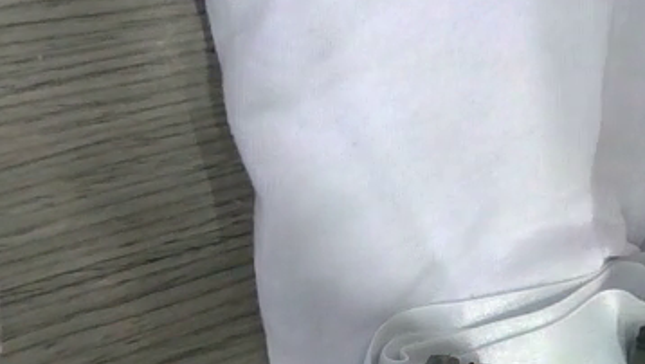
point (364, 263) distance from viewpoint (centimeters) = 13.5
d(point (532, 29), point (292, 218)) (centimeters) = 5.3
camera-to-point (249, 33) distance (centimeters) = 12.5
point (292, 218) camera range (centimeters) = 13.1
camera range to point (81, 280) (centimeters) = 13.3
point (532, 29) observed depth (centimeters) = 13.6
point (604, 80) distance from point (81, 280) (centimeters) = 9.8
